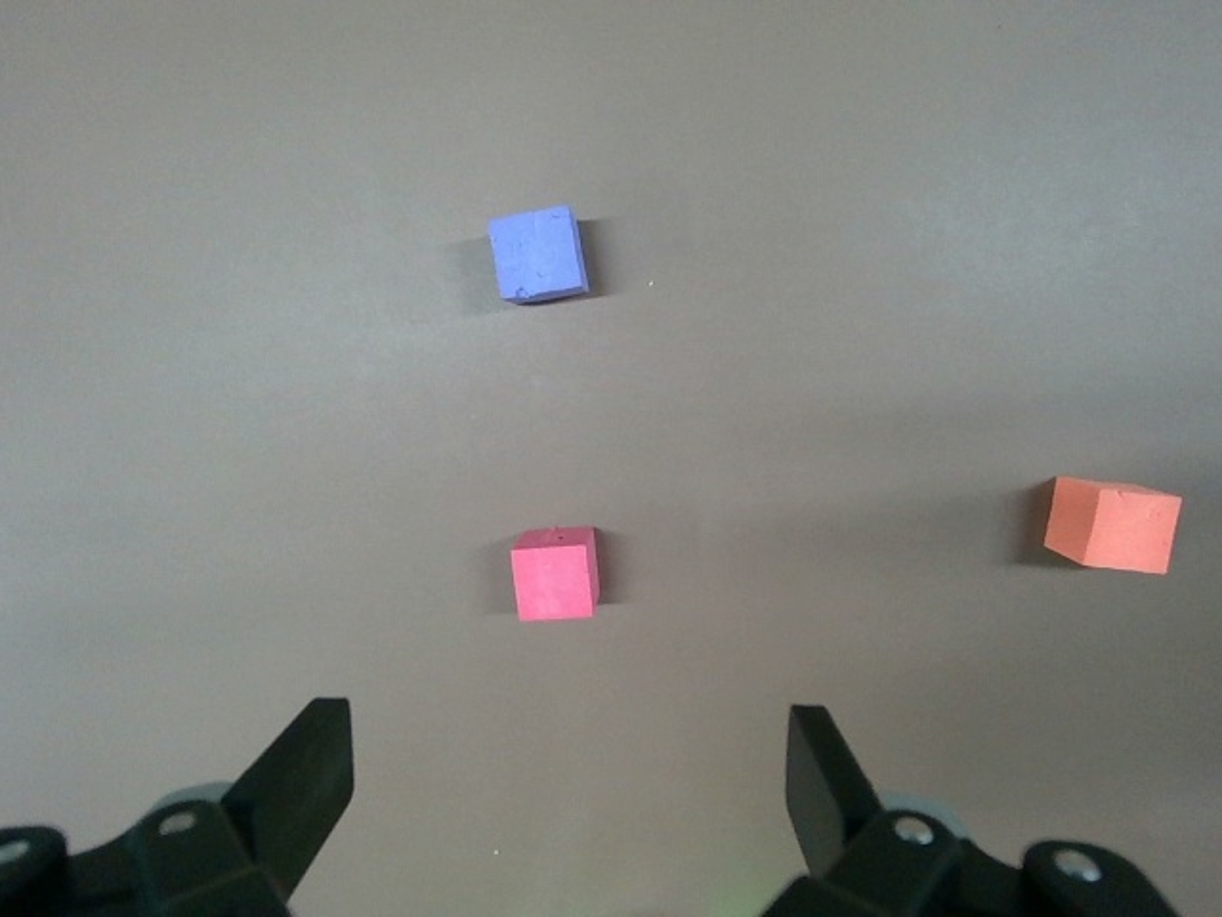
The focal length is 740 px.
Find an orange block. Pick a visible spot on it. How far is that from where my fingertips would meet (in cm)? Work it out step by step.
Where the fingertips would meet: pixel (570, 746), depth ≈ 16.4 cm
Orange block: pixel (1110, 526), depth ≈ 54.6 cm
Forward = object depth − fingertip depth = 54.6 − 16.4 = 38.2 cm
Right of the fingertips ≈ 37.7 cm
Down from the fingertips ≈ -1.8 cm
Distance = √(forward² + right² + down²) = √(38.2² + 37.7² + (-1.8)²) = 53.7 cm
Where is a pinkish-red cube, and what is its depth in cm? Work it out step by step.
Location: (554, 577)
Edges: (513, 577), (599, 571)
Span in the image = √((599 − 513)² + (577 − 571)²) = 86 px
Physical span ≈ 6.7 cm
Distance = focal length × physical span ÷ span in the image = 740 × 6.7 ÷ 86 = 57.7 cm
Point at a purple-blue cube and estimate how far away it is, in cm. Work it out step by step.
Location: (535, 256)
Edges: (529, 211), (546, 301)
Span in the image = √((546 − 529)² + (301 − 211)²) = 92 px
Physical span ≈ 6.5 cm
Distance = focal length × physical span ÷ span in the image = 740 × 6.5 ÷ 92 = 52.3 cm
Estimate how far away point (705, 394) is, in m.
0.605
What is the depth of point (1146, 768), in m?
0.634
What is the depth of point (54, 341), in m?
0.627
